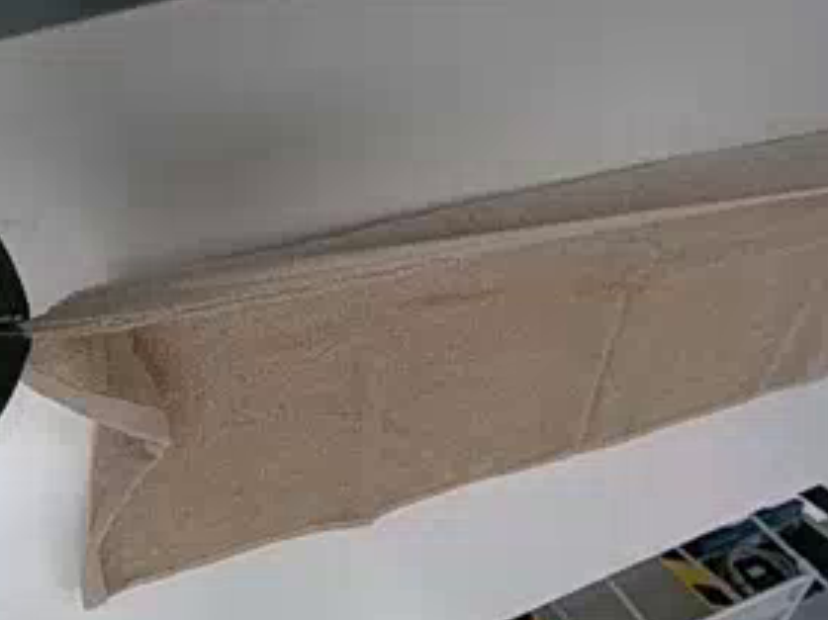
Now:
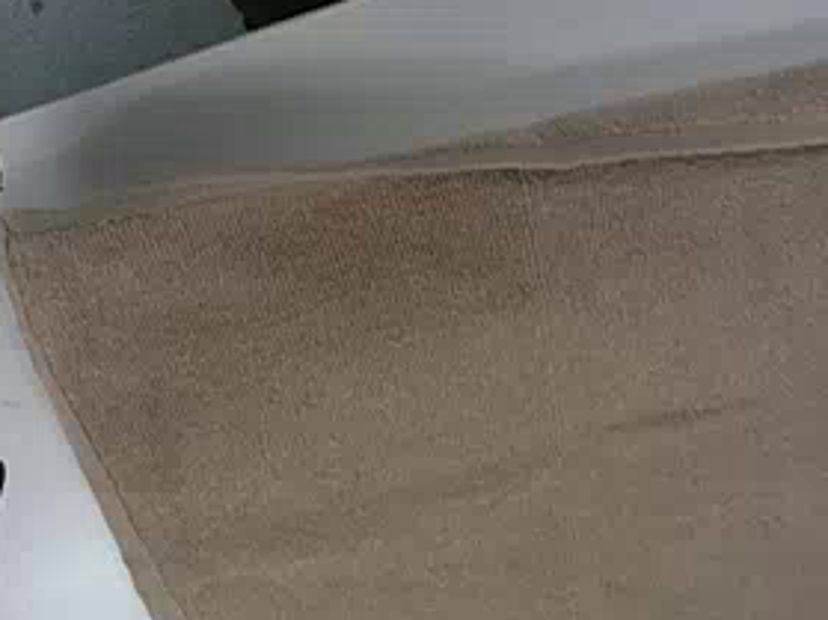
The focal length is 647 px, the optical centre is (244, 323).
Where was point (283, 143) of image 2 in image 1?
[80, 123]
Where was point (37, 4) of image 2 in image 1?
out of view
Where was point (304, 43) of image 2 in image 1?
[97, 42]
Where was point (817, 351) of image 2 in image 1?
[468, 286]
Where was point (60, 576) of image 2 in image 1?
out of view
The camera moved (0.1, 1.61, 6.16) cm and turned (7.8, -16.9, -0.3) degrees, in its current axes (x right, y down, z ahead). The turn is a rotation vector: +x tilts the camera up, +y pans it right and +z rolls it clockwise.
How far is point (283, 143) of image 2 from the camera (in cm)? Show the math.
Same point in image 1: (80, 123)
Lens distortion: small
Corrected for the turn = (80, 123) rotated by (-7.8, 16.9, 0.3) degrees = (277, 221)
Disparity in y = 221 - 143 = 78 px
Pixels from centre = 221 - 323 = -102 px
Depth = (focal length * move down - pixels from centre * move ahead) / disparity = (647 * 1.61 - (-102) * 6.16) / 78 = (1041.67 - (-628.32)) / 78 = 1669.99 / 78 = 21.4 cm
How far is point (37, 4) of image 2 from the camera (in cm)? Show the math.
Same point in image 1: out of view, so can't triangulate
Estimated depth ≈ 91.7 cm
